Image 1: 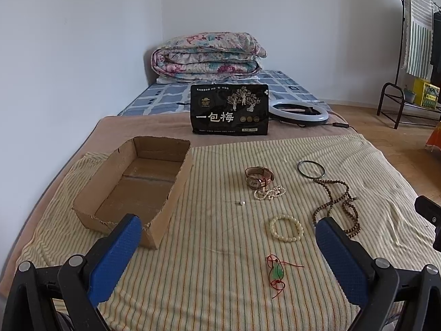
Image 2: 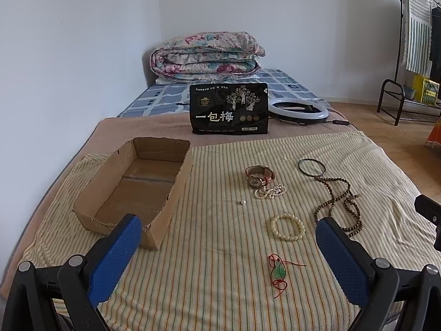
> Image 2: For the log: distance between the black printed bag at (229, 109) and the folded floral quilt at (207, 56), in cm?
79.9 centimetres
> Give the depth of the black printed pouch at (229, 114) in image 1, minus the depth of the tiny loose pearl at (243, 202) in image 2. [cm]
22.8 centimetres
